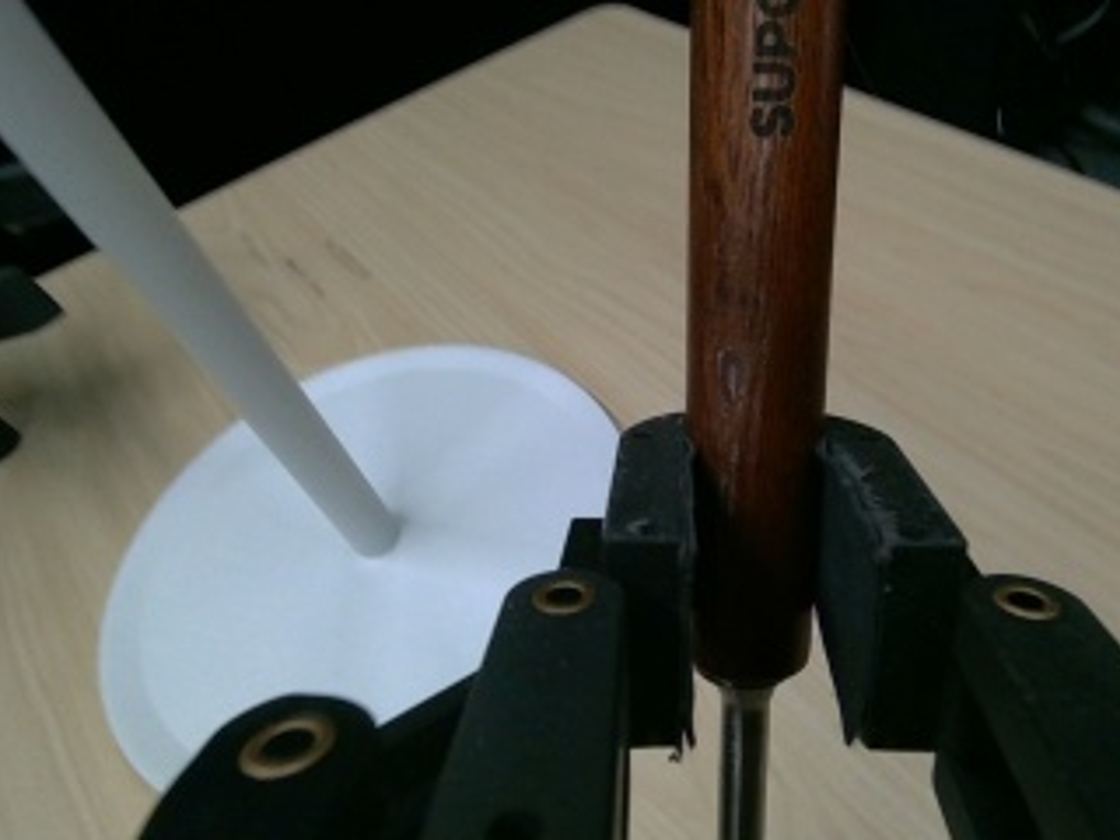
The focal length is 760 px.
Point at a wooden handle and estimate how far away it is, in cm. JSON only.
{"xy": [764, 43], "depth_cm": 7.9}
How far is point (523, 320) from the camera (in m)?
0.387
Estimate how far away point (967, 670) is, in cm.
6.9
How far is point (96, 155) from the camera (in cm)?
16.4
